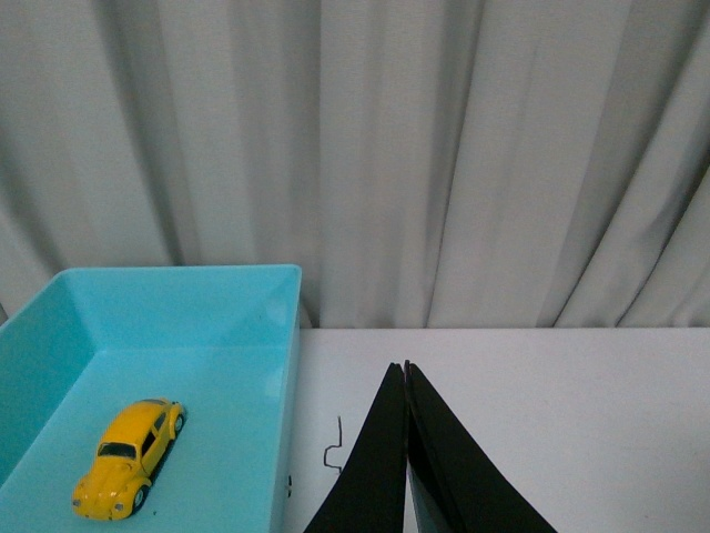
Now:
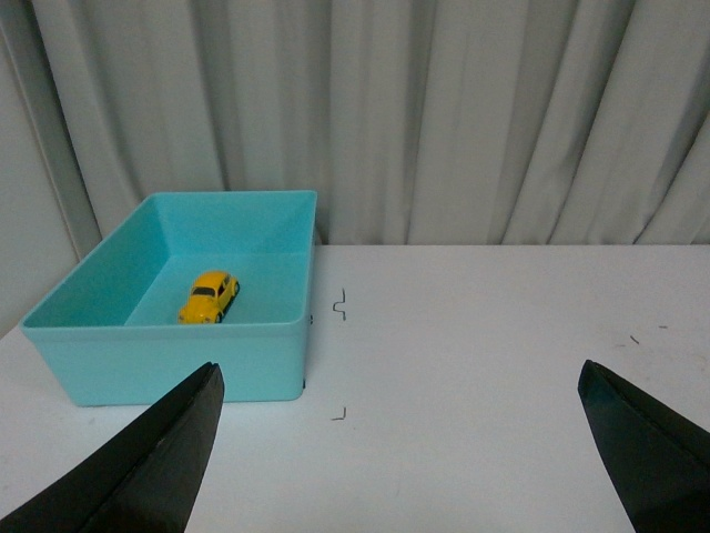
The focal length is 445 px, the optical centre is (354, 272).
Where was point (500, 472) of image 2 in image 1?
hidden
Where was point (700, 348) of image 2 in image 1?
out of view
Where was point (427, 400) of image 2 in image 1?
hidden
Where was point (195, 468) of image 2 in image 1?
on the gripper
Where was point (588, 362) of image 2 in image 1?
on the gripper
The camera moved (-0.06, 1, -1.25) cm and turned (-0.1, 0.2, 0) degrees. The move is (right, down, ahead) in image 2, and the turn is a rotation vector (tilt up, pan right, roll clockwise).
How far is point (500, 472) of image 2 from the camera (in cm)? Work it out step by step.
Same point in image 1: hidden, so can't triangulate
Depth by eye: about 36.5 cm
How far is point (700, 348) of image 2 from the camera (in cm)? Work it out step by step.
Same point in image 1: out of view, so can't triangulate
Depth by eye: about 49.7 cm
